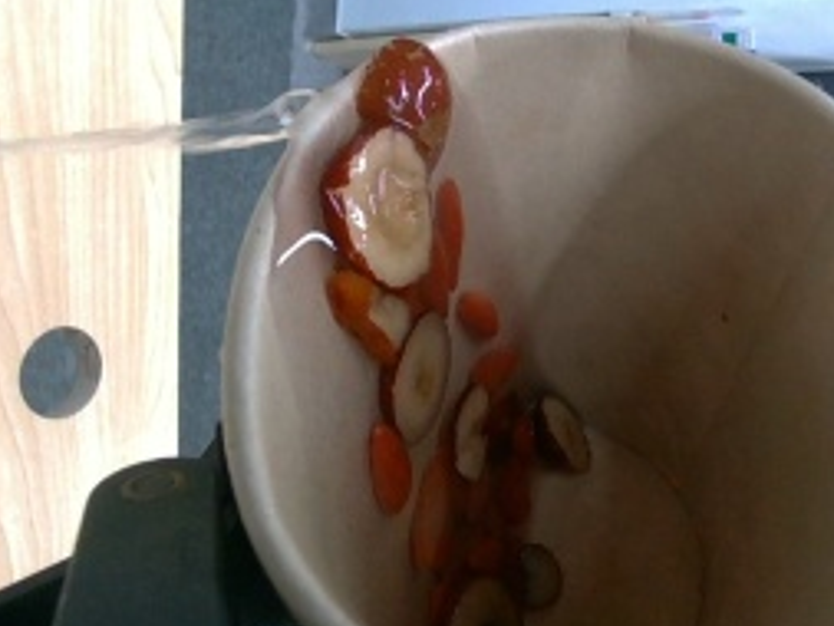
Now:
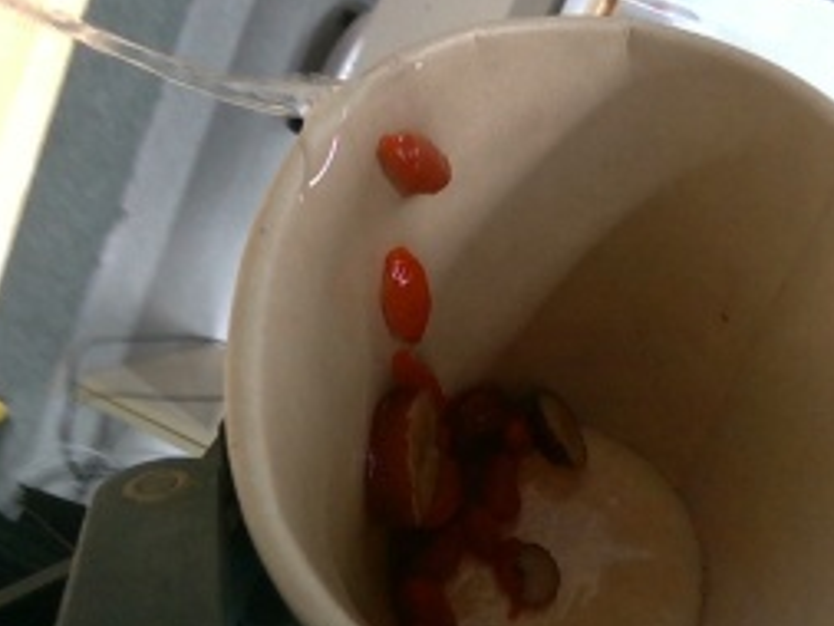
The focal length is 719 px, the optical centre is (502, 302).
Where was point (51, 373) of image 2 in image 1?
hidden
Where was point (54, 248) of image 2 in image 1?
hidden
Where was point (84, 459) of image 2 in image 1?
hidden
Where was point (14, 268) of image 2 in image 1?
hidden
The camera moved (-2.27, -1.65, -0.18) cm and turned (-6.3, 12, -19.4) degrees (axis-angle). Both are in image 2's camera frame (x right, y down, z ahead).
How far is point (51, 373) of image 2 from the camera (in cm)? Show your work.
In image 1: hidden, so can't triangulate
Depth by eye ≈ 144.2 cm
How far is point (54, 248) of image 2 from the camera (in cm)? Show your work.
In image 1: hidden, so can't triangulate
Depth by eye ≈ 131.8 cm
